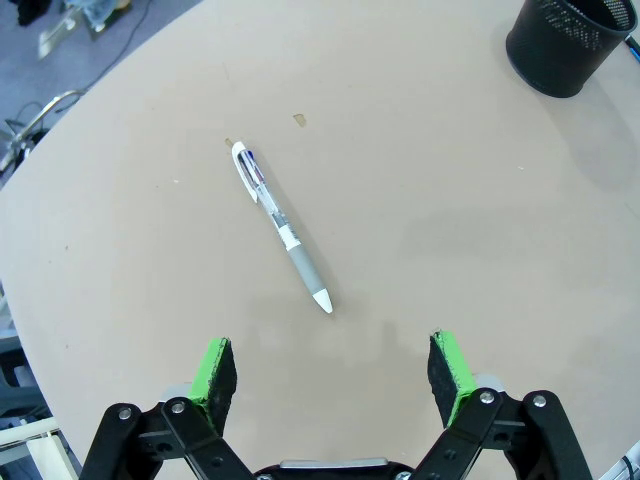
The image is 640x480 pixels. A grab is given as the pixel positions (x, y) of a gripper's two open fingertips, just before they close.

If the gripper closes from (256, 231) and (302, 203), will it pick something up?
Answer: Yes

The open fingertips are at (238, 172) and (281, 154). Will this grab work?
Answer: No

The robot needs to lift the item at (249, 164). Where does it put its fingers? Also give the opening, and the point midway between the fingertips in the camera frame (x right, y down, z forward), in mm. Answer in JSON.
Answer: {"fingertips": [[250, 237], [310, 202]], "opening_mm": 50, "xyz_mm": [-28, -18, 256]}

